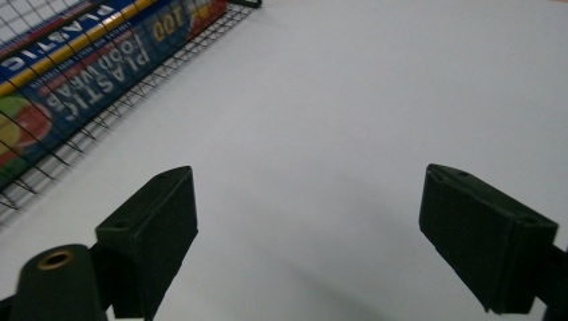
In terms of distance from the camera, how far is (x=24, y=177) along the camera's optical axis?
0.699 feet

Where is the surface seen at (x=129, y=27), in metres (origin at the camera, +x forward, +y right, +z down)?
(0.236, -0.126, -0.108)

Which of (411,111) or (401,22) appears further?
(401,22)

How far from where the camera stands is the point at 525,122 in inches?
7.77

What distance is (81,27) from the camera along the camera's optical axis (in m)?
0.22

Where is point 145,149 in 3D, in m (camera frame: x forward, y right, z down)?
(0.219, -0.104, -0.008)

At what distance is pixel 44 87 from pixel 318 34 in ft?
0.74

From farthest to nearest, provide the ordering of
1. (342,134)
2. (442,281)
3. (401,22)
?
(401,22), (342,134), (442,281)

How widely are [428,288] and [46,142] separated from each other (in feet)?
0.90

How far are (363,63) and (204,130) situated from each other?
14.5 cm

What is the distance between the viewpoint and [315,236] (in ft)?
0.55

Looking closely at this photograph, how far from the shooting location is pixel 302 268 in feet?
0.52

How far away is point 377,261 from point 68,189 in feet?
0.69

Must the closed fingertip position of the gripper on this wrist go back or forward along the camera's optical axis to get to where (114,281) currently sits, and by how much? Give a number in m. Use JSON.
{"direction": "back", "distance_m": 0.050}

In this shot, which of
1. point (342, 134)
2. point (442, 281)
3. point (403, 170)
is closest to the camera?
point (442, 281)

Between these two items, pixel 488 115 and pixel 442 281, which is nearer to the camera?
pixel 442 281

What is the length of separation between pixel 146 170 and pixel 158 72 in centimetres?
11.1

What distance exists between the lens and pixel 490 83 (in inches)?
8.63

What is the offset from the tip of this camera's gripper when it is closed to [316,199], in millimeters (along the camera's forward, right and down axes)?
(69, 12, 18)

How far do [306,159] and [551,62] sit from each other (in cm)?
20.7

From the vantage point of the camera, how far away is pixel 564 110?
0.650 feet

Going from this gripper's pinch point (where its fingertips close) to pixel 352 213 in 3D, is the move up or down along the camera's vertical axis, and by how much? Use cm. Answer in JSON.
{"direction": "down", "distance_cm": 2.5}

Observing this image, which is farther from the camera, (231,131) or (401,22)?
(401,22)

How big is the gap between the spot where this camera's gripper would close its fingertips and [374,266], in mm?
78

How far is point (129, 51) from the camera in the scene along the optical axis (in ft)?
0.80

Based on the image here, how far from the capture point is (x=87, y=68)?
222 millimetres

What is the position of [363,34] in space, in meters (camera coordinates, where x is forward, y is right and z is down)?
(0.271, 0.075, -0.118)
